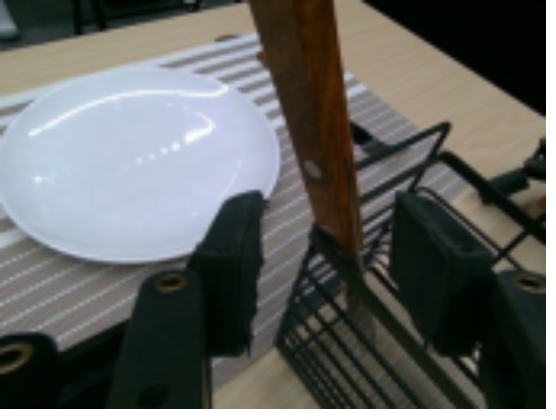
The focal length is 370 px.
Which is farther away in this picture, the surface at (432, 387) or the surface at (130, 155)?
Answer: the surface at (130, 155)
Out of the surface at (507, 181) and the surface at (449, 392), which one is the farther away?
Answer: the surface at (507, 181)
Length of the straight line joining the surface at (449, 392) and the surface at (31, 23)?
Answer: 189.5 cm
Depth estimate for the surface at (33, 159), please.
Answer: 27.8 cm
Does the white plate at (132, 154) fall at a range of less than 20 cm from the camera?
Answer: no
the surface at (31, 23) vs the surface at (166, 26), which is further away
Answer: the surface at (31, 23)
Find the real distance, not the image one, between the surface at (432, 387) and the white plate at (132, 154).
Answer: 26.8 cm
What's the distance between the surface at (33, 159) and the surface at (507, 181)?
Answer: 36.6 cm
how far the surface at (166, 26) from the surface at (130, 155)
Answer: 21.5 cm
